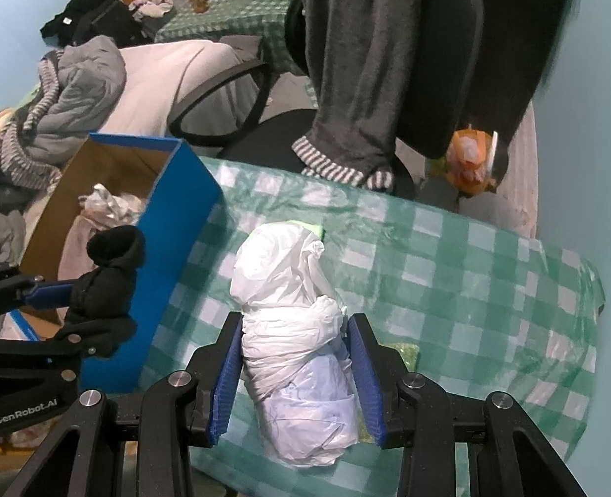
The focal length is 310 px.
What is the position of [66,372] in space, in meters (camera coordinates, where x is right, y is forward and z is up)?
(-0.106, 0.098, -0.056)

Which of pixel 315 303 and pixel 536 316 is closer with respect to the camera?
pixel 315 303

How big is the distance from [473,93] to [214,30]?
53.73 inches

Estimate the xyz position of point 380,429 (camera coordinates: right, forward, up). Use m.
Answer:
(0.019, 0.066, -0.046)

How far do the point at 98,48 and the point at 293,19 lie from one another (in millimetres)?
1158

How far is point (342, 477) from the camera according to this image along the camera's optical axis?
0.827ft

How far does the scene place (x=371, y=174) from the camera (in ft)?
1.967

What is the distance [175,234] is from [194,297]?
80 millimetres

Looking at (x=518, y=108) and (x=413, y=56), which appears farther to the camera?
(x=518, y=108)

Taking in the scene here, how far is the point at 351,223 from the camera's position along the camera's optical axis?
14.06 inches

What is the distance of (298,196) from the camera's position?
38.2 cm

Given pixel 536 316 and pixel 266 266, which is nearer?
pixel 266 266

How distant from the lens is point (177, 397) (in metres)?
0.069

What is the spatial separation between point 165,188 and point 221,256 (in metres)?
0.112

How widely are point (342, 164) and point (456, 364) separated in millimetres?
470

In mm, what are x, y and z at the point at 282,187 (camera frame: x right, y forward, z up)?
(-30, 391, 79)

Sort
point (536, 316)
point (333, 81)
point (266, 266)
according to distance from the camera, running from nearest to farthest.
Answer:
point (266, 266) → point (536, 316) → point (333, 81)

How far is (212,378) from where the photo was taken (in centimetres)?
7.9

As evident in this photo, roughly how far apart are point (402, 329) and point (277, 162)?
1.667 ft

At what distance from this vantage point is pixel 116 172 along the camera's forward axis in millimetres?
444

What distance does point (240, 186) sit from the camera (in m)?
0.404

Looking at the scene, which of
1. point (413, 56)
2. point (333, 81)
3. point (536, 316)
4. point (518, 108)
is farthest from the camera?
point (518, 108)

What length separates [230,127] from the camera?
4.119 feet
